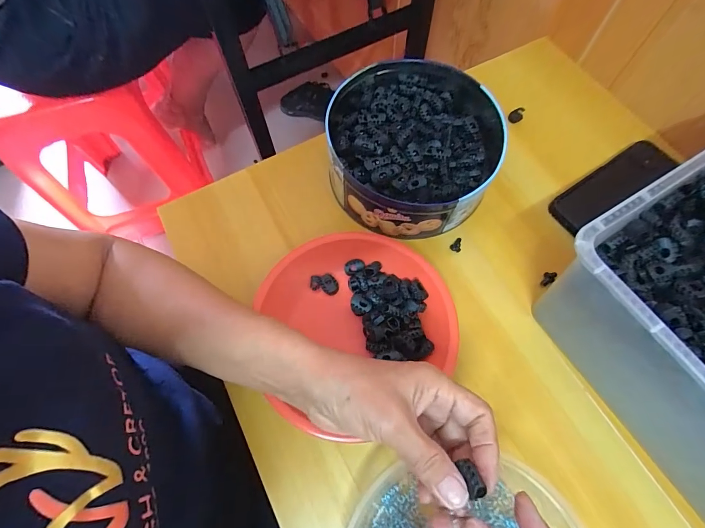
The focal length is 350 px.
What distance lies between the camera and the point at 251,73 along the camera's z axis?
0.71 metres

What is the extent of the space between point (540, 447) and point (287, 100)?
1.14 meters

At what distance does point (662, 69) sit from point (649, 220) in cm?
26.6

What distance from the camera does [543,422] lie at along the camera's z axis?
319mm

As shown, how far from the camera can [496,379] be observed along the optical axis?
1.113ft

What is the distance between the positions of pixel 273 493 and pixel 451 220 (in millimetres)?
309

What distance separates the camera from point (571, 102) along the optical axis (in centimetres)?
52.9

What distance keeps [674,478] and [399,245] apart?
11.90 inches

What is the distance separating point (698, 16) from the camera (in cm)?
36.3

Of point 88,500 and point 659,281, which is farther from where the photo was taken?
point 659,281

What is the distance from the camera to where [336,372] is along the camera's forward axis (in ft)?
0.77

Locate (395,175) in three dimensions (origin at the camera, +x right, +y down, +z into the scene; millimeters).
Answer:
(44, -91, 362)

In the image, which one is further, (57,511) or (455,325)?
(455,325)

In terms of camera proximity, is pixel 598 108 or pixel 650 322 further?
pixel 598 108

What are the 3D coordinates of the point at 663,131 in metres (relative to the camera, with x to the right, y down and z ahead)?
(0.389, -0.167, 0.439)

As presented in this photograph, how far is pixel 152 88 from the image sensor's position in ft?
2.89

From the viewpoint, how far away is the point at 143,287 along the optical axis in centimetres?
28.1

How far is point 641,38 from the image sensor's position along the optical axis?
0.41 metres

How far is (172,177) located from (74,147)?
408 mm

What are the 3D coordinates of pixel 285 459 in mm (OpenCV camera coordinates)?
(-61, 178, 319)

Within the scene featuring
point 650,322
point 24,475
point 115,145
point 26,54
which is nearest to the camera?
point 24,475

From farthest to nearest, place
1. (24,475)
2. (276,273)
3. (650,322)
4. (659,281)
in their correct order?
(276,273)
(659,281)
(650,322)
(24,475)

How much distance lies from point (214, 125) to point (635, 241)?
3.558 feet
